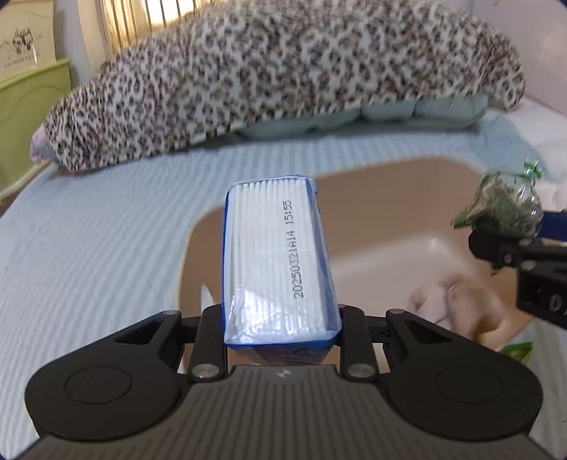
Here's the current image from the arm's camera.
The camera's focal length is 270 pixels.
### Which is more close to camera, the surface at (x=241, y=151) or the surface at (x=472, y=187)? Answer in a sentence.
The nearer one is the surface at (x=472, y=187).

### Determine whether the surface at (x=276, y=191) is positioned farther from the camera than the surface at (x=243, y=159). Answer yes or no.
No

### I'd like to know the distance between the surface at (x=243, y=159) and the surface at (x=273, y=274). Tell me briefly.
Somewhere around 0.493 metres.

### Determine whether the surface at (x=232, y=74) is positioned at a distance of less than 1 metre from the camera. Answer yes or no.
Yes

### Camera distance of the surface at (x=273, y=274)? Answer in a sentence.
I'd estimate 0.084 metres.

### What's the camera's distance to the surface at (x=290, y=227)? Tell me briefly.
Looks like 0.093 metres.

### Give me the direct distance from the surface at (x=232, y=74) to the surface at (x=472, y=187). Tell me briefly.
Close to 0.498 metres.

